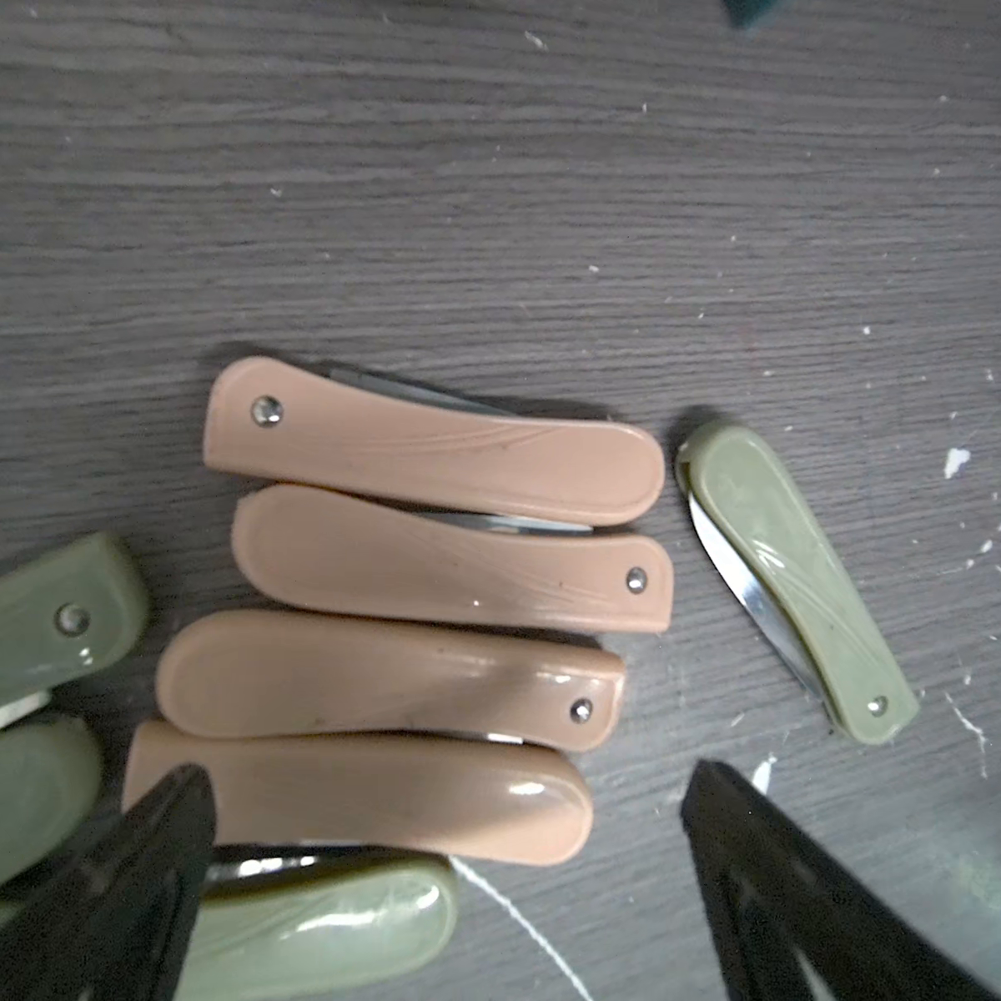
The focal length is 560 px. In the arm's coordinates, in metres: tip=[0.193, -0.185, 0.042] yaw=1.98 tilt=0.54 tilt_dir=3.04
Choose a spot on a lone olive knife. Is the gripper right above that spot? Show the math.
Lone olive knife: pixel (794, 581)
Spot straight below the gripper: (410, 736)
Offset right in the picture ≈ 0.098 m
Offset up in the picture ≈ 0.026 m
Picture right, in the arm's axes = (cos(yaw), sin(yaw)) = (cos(1.98), sin(1.98)) = (-0.398, 0.917)
Picture up, in the arm's axes = (-sin(yaw), cos(yaw)) = (-0.917, -0.398)
Move = offset right × picture right + offset up × picture up = 0.098 × (-0.398, 0.917) + 0.026 × (-0.917, -0.398) = (-0.063, 0.080) m
Target = tip + move = (0.193, -0.185) + (-0.063, 0.080) = (0.130, -0.105) m
Distance to move = √((-0.063)² + 0.080²) = 0.102 m
Lined up (within 0.02 m)? 0.102 ≥ 0.02, so no
